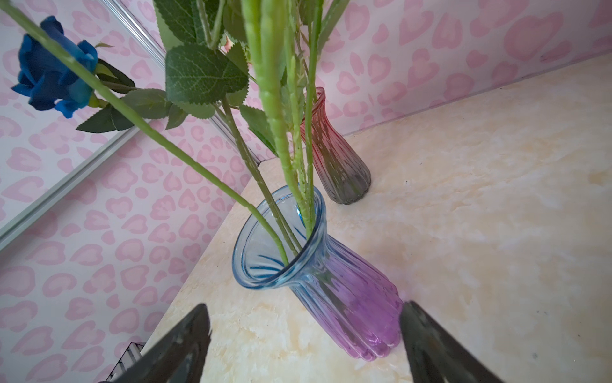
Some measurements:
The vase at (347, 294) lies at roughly 212 millimetres from the camera.
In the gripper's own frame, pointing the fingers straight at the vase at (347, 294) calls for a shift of 45 millimetres to the right and 93 millimetres down.
